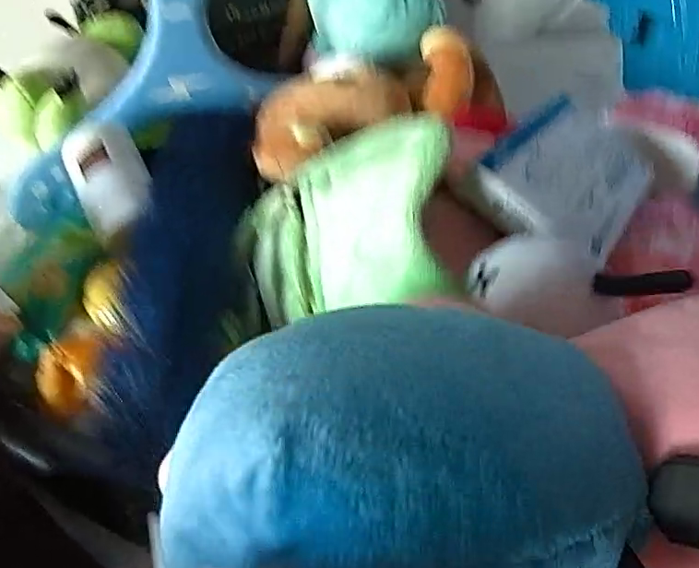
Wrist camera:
[INFO] nearer item, the surface at (554, 92) vs the surface at (473, 64): the surface at (473, 64)
[INFO] closer to viewer the surface at (110, 417) vs the surface at (128, 29): the surface at (110, 417)
[INFO] the surface at (276, 179) distance from lens: 31.0 centimeters
